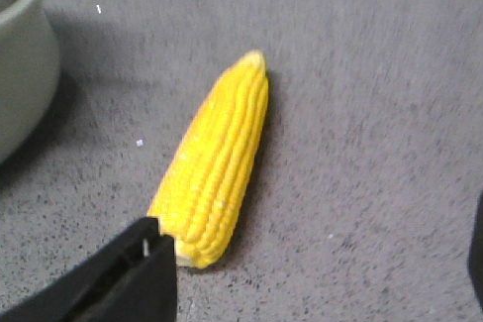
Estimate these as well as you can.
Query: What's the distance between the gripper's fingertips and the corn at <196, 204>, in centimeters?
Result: 17.6
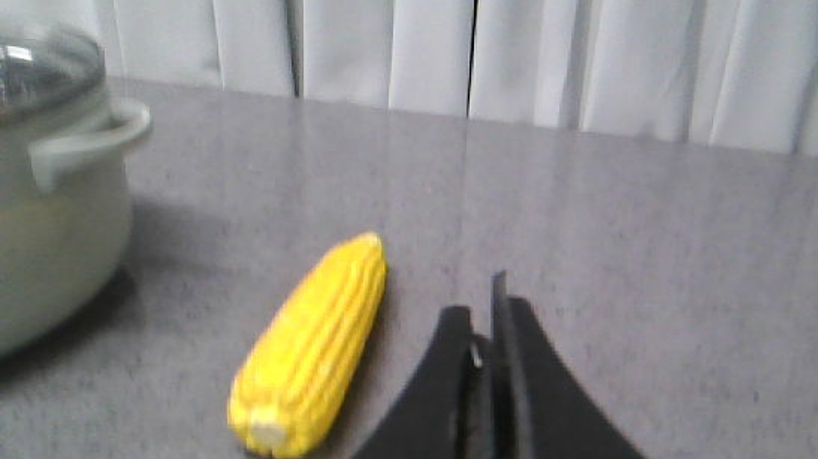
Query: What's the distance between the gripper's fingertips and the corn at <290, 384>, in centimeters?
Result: 25.0
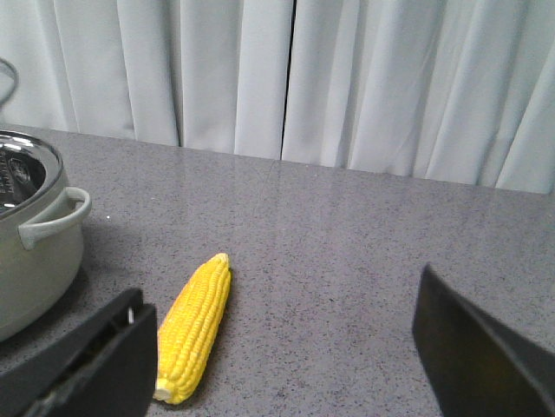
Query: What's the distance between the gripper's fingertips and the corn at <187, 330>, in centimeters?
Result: 27.7
